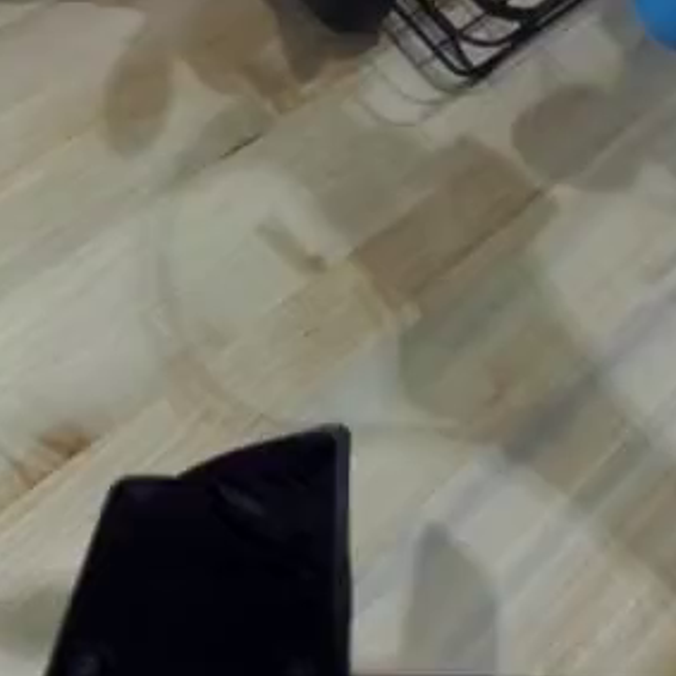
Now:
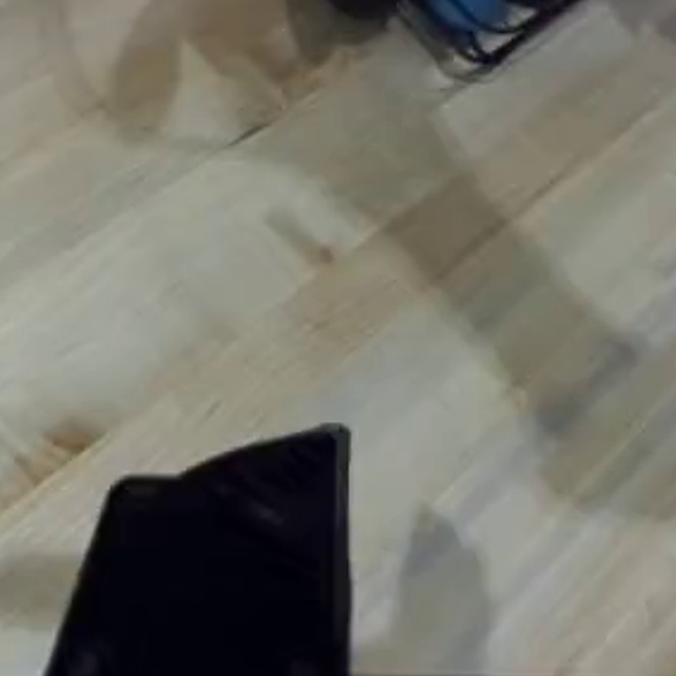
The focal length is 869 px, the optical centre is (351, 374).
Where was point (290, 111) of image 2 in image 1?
[280, 124]
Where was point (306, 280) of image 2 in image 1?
[298, 288]
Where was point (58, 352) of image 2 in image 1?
[54, 358]
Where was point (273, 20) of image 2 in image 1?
[265, 36]
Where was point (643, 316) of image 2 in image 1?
[633, 320]
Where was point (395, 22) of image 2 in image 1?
[383, 38]
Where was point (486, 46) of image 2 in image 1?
[472, 59]
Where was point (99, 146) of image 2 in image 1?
[94, 159]
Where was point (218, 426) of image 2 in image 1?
[211, 429]
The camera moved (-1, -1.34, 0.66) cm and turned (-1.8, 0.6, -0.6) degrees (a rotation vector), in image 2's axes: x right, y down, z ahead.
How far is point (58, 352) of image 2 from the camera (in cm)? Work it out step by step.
Same point in image 1: (54, 358)
Lens distortion: small
With the camera's turn undone = (54, 358) rotated by (1.8, -0.6, 0.6) degrees = (44, 327)
Parallax in y = 327 - 352 = -25 px
Pixels from centre = 327 - 374 = -47 px
Depth = (focal length × move down - pixels from centre × move ahead) / parallax = (869 × (-1.34) - (-47) × 0.66) / (-25) = (-1164.46 - (-31.02)) / (-25) = -1133.44 / (-25) = 45.3 cm
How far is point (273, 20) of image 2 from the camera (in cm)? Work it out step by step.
Same point in image 1: (265, 36)
Lens distortion: small
With the camera's turn undone = (265, 36) rotated by (1.8, -0.6, 0.6) degrees = (258, 3)
Parallax in y = 3 - 20 = -17 px
Pixels from centre = 3 - 374 = -371 px
Depth = (focal length × move down - pixels from centre × move ahead) / parallax = (869 × (-1.34) - (-371) × 0.66) / (-17) = (-1164.46 - (-244.86)) / (-17) = -919.6 / (-17) = 54.1 cm
